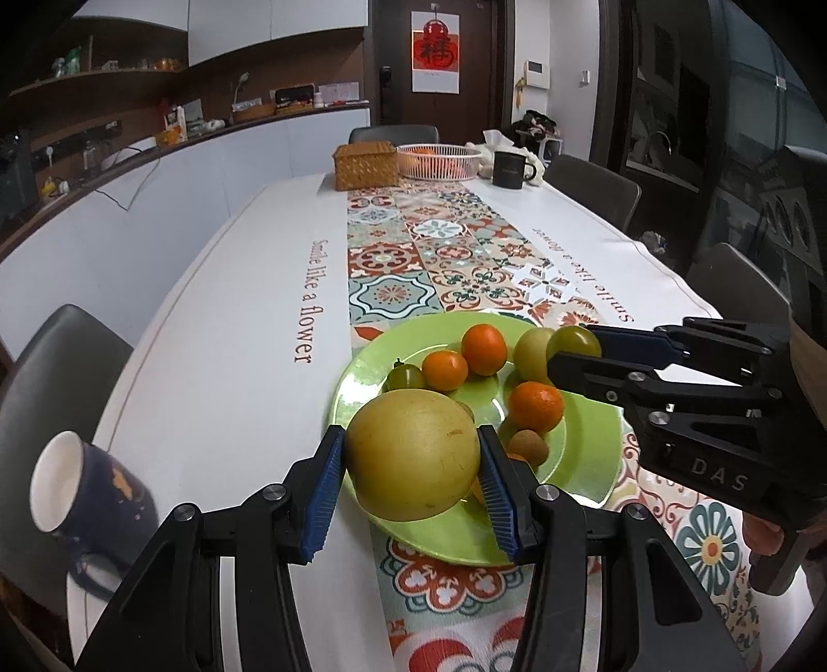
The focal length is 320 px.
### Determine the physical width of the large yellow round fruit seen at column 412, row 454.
Just about 4.6 centimeters.

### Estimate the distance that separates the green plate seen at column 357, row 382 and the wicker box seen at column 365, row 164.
Best guess: 63.8 centimeters.

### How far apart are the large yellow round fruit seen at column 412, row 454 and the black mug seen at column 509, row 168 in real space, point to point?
Somewhere around 82.5 centimeters.

